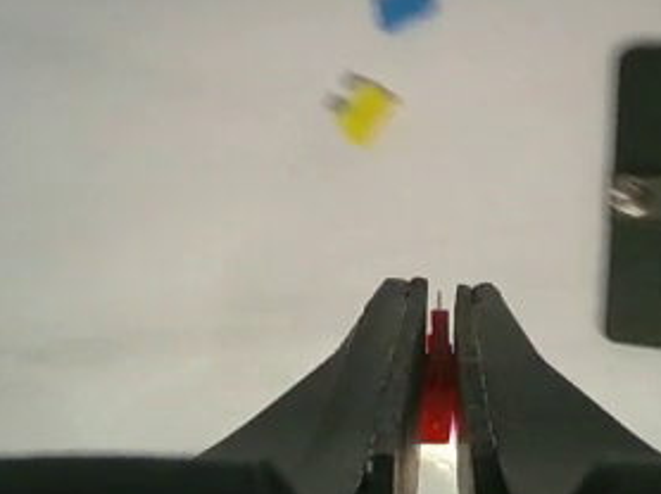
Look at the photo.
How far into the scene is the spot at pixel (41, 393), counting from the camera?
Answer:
From the lens, the spot at pixel (41, 393) is about 410 mm away.
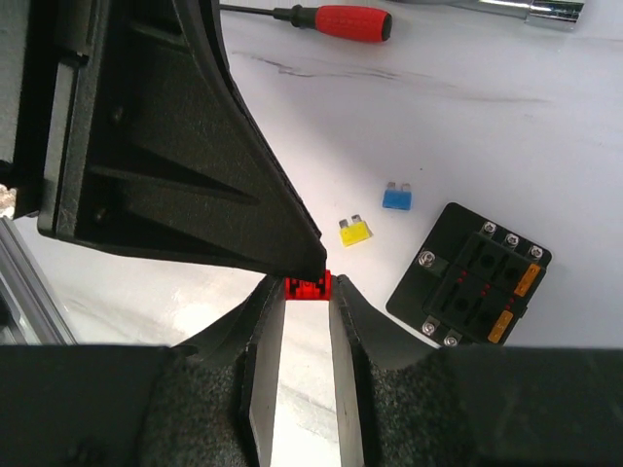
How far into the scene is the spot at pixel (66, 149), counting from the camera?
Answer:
From the lens, the spot at pixel (66, 149) is about 99 mm away.
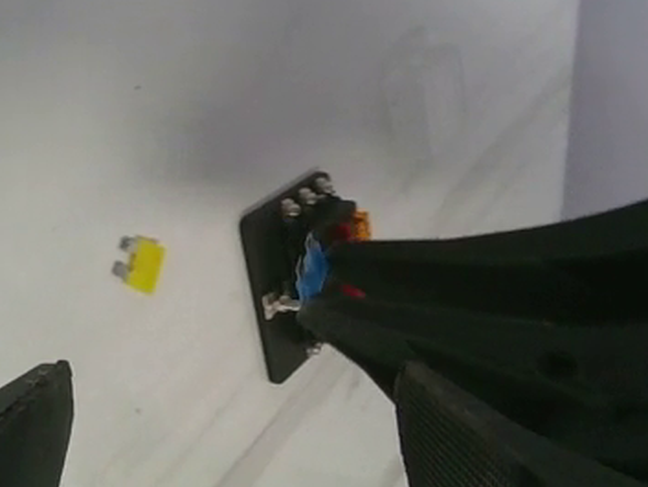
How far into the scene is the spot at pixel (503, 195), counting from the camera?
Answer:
From the lens, the spot at pixel (503, 195) is about 603 mm away.
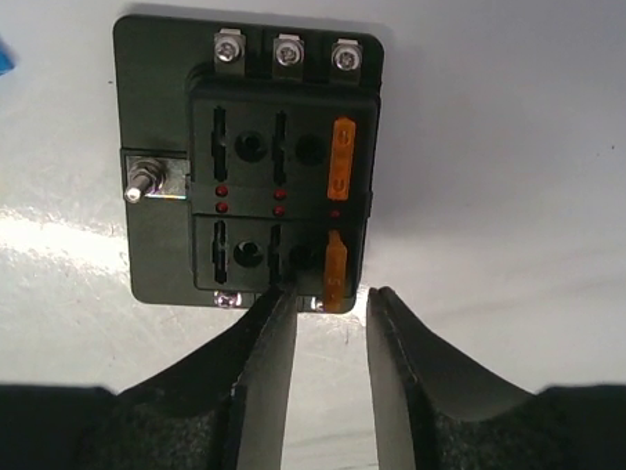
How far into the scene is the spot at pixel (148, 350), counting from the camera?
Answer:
From the lens, the spot at pixel (148, 350) is about 186 mm away.
